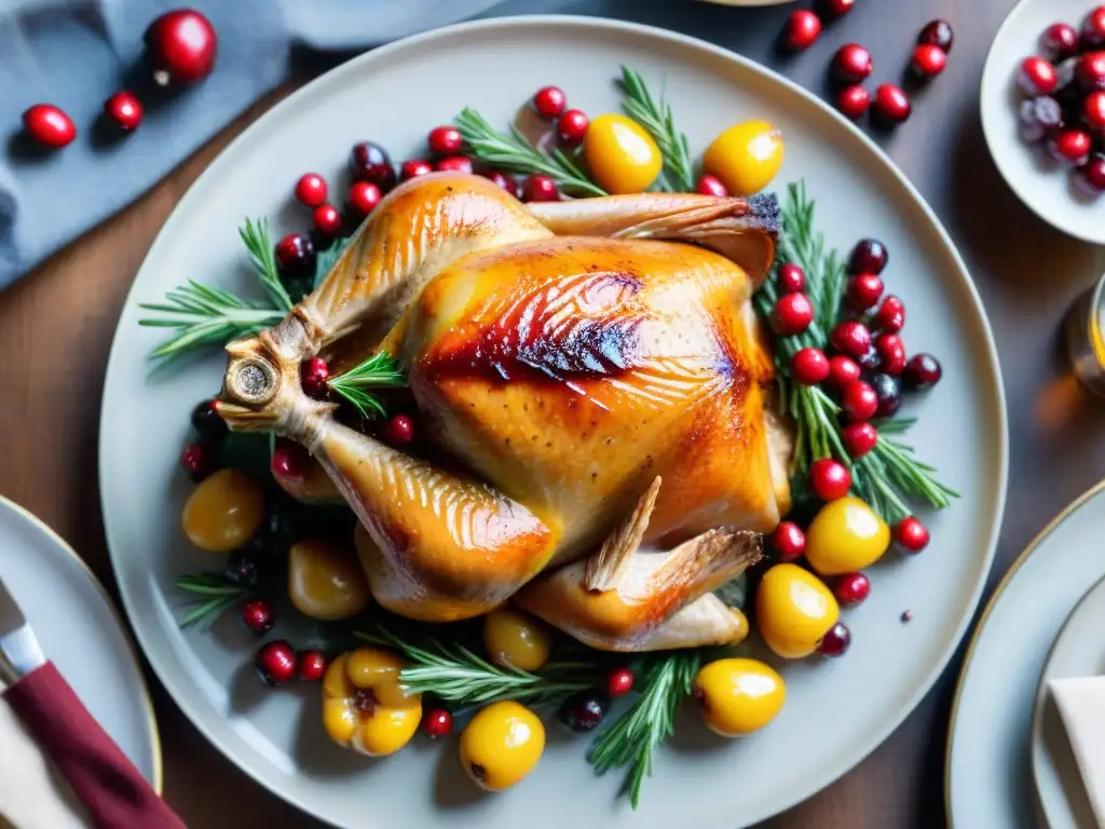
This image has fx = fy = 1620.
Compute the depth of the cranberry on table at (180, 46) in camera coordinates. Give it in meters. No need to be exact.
Depth: 0.70 meters.
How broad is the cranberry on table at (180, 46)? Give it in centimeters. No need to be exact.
It's about 3 centimeters across.
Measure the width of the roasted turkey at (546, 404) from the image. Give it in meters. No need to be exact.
0.20 meters, roughly.
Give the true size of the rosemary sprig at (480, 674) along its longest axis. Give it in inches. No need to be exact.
Approximately 4 inches.
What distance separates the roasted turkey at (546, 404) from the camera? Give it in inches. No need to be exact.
24 inches or so.
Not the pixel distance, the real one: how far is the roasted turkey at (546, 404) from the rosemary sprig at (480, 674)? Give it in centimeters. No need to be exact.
Estimated: 14 centimeters.
